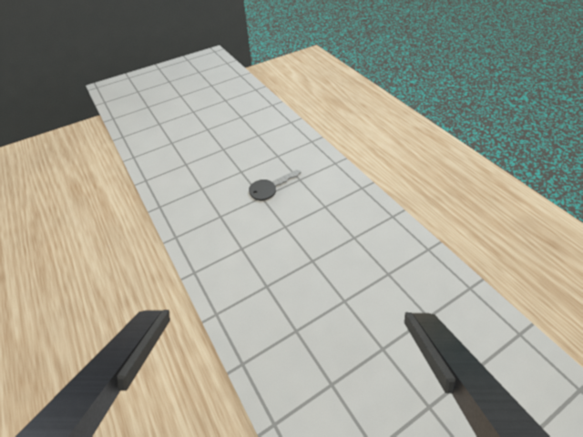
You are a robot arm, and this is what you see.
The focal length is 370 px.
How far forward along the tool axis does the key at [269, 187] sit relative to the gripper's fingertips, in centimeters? 24.8 cm
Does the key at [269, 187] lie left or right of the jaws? Left
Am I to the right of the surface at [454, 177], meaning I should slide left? No
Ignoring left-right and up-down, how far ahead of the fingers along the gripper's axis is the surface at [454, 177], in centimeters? 25.6 cm
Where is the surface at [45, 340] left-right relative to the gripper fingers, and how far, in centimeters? Left: 18.0 cm
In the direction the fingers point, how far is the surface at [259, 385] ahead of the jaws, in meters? 0.103 m
